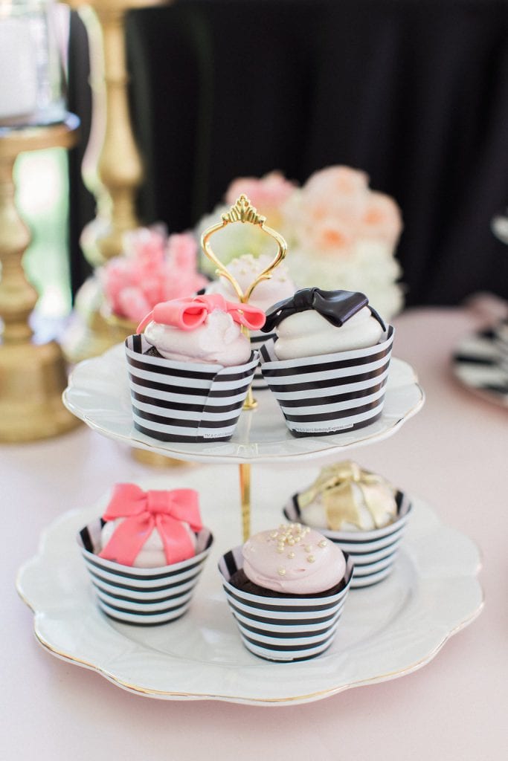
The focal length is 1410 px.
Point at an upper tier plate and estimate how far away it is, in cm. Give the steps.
Location: (252, 429)
Endpoints: (66, 405), (413, 414)
Size in the image = sqrt((413 - 66)^2 + (414 - 405)^2) = 347 px
Physical size: about 19.9 cm
Depth = focal length * physical size / size in the image = 1410 * 19.9 / 347 = 80.9 cm
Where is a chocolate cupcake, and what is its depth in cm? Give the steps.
Location: (191, 368)
Endpoints: (162, 440), (220, 295)
Size in the image = sqrt((220 - 162)^2 + (440 - 295)^2) = 156 px
Physical size: about 8.5 cm
Depth = focal length * physical size / size in the image = 1410 * 8.5 / 156 = 76.8 cm
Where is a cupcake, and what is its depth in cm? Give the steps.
Location: (326, 360)
Endpoints: (319, 289), (332, 432)
Size in the image = sqrt((332 - 319)^2 + (432 - 289)^2) = 144 px
Physical size: about 7.9 cm
Depth = focal length * physical size / size in the image = 1410 * 7.9 / 144 = 77.4 cm
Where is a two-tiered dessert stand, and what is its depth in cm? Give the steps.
Location: (209, 623)
Endpoints: (41, 547), (479, 589)
Size in the image = sqrt((479 - 41)^2 + (589 - 547)^2) = 440 px
Physical size: about 26.1 cm
Depth = focal length * physical size / size in the image = 1410 * 26.1 / 440 = 83.6 cm
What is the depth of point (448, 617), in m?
0.840
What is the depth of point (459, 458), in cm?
109.5
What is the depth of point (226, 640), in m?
0.843
